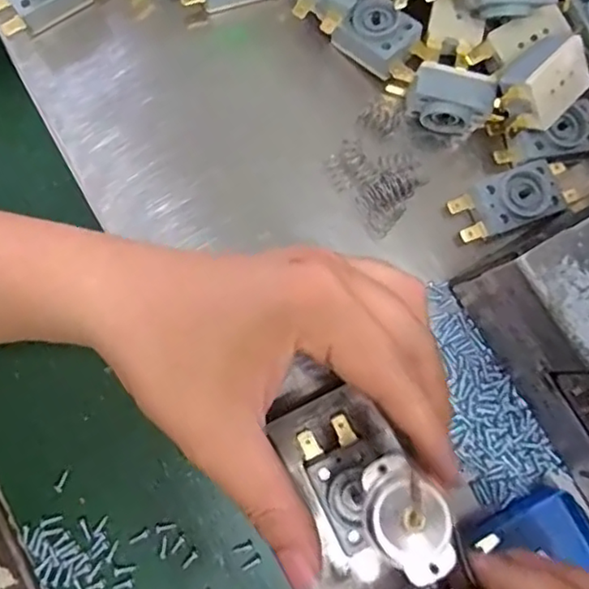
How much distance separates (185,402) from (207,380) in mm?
11

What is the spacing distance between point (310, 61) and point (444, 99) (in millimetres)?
72

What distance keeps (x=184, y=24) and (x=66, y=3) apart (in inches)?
2.35

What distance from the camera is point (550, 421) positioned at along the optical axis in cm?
29.1

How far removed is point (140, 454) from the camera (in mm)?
301

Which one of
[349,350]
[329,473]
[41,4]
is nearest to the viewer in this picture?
[349,350]

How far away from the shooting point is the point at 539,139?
293 mm

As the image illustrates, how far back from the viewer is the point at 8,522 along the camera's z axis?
0.956ft

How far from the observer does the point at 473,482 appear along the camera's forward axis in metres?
0.288

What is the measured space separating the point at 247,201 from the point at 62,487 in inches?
6.31

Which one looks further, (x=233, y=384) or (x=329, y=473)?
(x=329, y=473)

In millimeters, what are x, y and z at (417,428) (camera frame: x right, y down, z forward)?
(41, 44, 216)

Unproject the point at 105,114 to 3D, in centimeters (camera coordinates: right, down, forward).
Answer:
(-9.3, -8.9, 29.6)

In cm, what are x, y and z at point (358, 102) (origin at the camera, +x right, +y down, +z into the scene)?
(3.1, -9.5, 30.4)

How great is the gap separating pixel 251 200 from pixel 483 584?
0.591 ft

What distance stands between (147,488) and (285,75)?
21.3cm

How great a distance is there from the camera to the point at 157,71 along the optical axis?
302mm

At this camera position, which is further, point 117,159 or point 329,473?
point 117,159

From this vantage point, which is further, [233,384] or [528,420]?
[528,420]

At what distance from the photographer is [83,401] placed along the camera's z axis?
302mm

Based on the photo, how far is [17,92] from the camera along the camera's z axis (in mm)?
317

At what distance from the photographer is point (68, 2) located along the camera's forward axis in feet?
0.955

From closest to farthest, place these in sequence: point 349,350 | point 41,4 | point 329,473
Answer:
point 349,350, point 329,473, point 41,4
